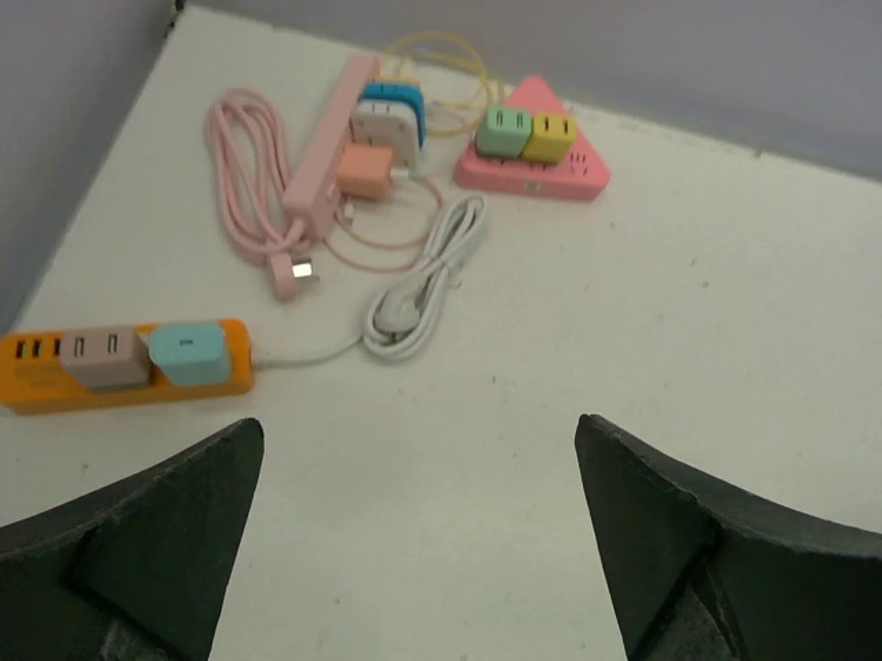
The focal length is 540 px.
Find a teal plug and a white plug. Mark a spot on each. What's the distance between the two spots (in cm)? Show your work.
Teal plug: pixel (506, 127), depth ≈ 46.1 cm
White plug: pixel (381, 123), depth ≈ 45.7 cm
Difference in the image plane ≈ 10.8 cm
Depth difference = 46.1 − 45.7 = 0.4 cm
Total distance = √(difference in the image plane² + depth difference²) = √(10.8² + 0.4²) = 10.8 cm
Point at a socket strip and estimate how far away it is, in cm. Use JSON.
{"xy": [37, 386], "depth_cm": 34.3}
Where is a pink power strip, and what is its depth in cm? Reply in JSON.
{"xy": [310, 198], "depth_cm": 41.9}
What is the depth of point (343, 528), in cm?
37.5
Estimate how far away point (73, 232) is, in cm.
42.5
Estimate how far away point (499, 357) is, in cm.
45.3
